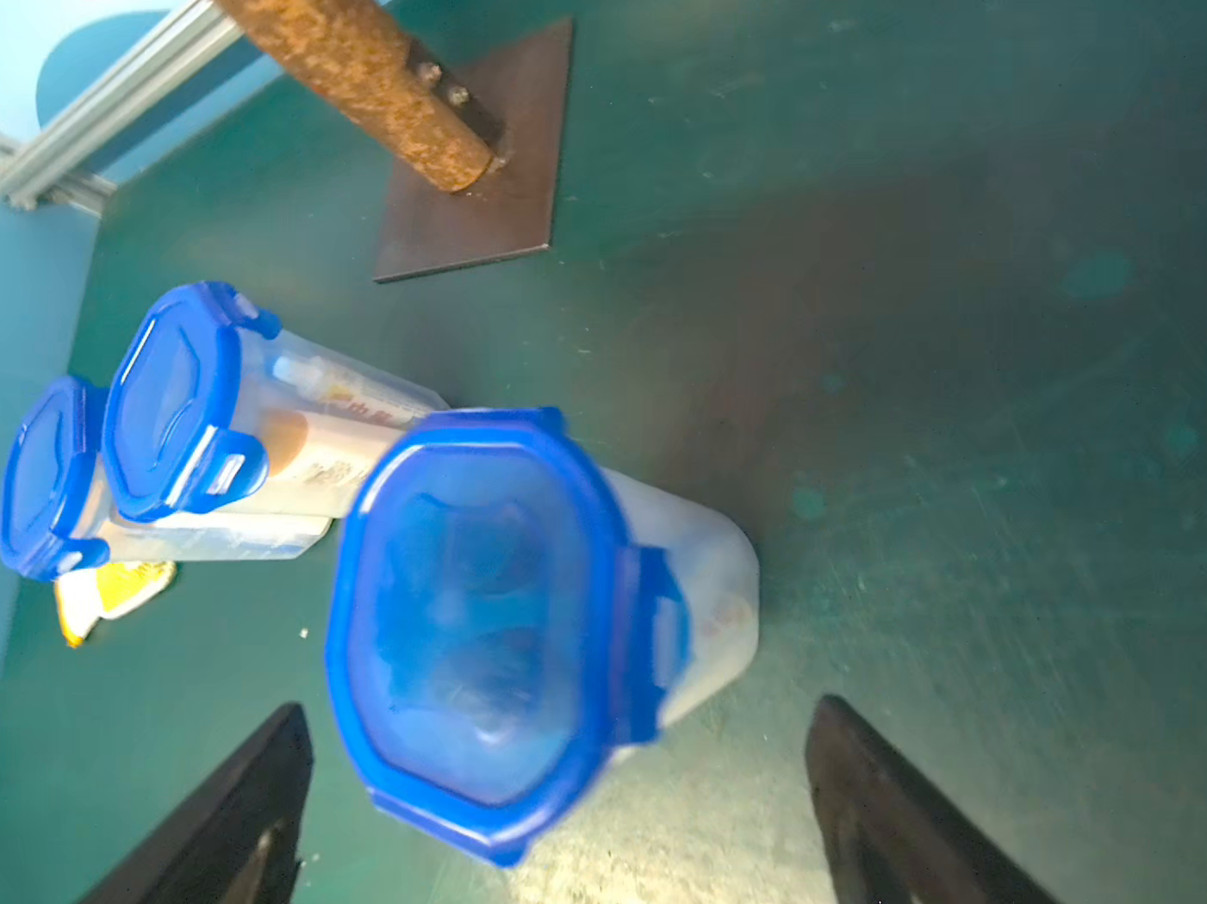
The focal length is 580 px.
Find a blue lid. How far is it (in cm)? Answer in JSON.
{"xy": [495, 676], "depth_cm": 11.9}
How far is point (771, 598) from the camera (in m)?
0.229
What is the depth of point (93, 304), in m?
0.689
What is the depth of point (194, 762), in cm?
40.2
